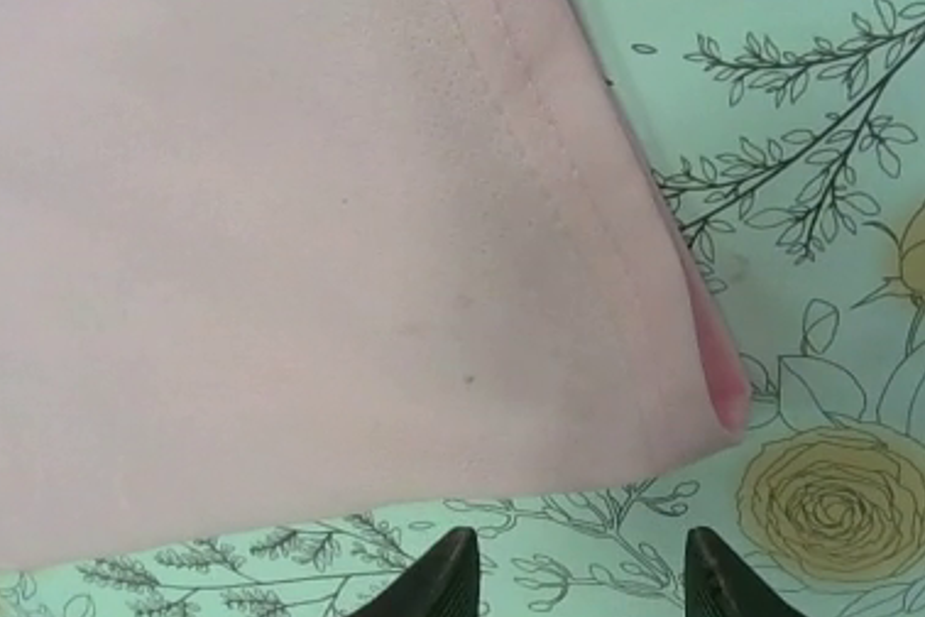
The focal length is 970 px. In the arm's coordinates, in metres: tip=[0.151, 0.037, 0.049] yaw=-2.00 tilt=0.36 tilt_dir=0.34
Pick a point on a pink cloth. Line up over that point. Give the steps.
Pink cloth: pixel (231, 204)
Going straight down, the gripper lands at: (635, 409)
Offset right in the image ≈ -0.077 m
Offset up in the image ≈ 0.034 m
Image right, in the arm's axes = (cos(yaw), sin(yaw)) = (cos(-2.00), sin(-2.00)) = (-0.416, -0.909)
Image up, in the arm's axes = (-sin(yaw), cos(yaw)) = (0.909, -0.416)
Move = offset right × image right + offset up × image up = -0.077 × (-0.416, -0.909) + 0.034 × (0.909, -0.416) = (0.063, 0.056) m
Target = tip + move = (0.151, 0.037) + (0.063, 0.056) = (0.214, 0.093) m
Length of the move = √(0.063² + 0.056²) = 0.084 m
Already lined up (within 0.02 m)? 0.084 ≥ 0.02, so no
